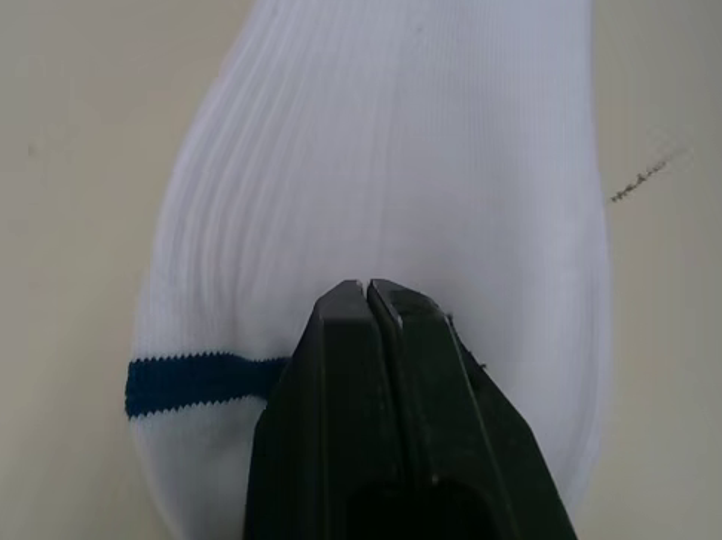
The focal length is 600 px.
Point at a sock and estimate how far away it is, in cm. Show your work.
Location: (394, 125)
Edge pixels: (156, 240), (605, 240)
Size in the image = 605 - 156 = 449 px
Real size: about 7.7 cm
Distance from the camera = focal length * real size / size in the image = 600 * 7.7 / 449 = 10.3 cm
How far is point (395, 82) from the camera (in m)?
0.117
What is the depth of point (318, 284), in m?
0.099
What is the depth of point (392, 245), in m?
0.103
